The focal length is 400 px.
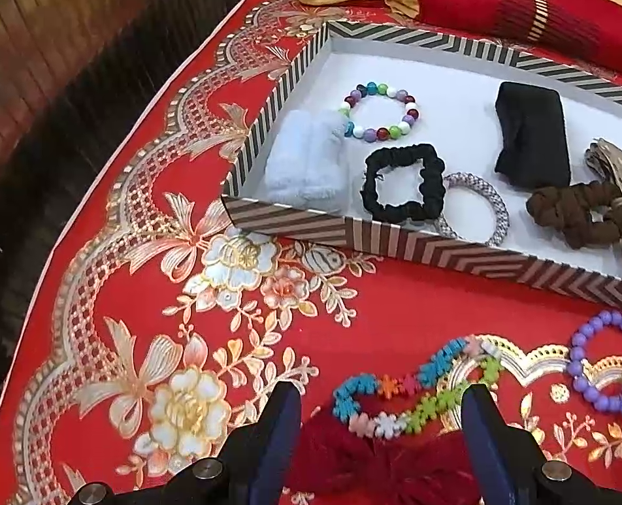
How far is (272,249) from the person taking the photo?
259 millimetres

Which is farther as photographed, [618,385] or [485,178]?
[485,178]

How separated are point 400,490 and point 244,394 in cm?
9.9

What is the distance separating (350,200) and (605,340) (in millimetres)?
191

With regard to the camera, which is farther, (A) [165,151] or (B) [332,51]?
(B) [332,51]

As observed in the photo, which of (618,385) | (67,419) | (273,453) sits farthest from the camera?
(67,419)

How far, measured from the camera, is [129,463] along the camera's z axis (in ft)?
0.655

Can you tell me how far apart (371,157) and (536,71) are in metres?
0.204

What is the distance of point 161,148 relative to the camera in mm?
328

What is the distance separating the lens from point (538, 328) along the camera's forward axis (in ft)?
0.688

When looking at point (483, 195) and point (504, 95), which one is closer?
point (483, 195)

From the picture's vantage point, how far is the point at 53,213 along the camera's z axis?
395 mm

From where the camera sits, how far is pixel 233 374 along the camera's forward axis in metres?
0.220

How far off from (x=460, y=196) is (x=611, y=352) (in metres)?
0.146

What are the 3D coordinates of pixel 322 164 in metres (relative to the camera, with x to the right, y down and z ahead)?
(0.006, -0.054, 0.242)

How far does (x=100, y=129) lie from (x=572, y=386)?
0.541 meters

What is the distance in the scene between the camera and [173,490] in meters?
0.070

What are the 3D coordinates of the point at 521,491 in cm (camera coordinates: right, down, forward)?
(4.1, 4.7, 6.2)

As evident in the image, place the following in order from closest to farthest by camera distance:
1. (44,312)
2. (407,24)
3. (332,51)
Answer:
(44,312), (332,51), (407,24)

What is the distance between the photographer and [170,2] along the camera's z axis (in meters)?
0.485

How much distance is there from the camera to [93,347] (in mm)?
241

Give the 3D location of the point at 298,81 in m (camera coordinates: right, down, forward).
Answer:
(-0.014, -0.143, 0.318)

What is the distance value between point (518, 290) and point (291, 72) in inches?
9.30
